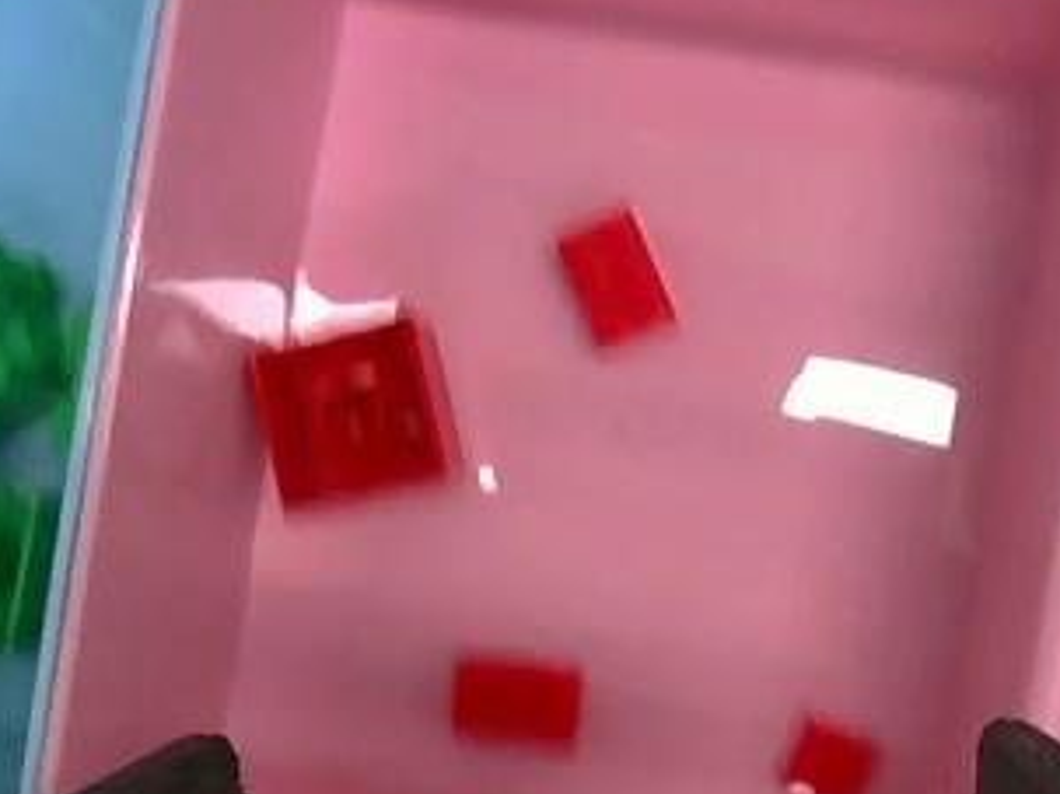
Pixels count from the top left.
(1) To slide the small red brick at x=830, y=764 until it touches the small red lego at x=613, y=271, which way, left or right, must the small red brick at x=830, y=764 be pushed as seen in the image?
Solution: Left
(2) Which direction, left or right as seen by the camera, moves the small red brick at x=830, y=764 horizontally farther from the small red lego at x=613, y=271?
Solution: Right
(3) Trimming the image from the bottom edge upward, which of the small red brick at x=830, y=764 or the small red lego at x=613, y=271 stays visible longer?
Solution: The small red lego
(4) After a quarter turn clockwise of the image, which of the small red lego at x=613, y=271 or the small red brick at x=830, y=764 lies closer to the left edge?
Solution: The small red brick
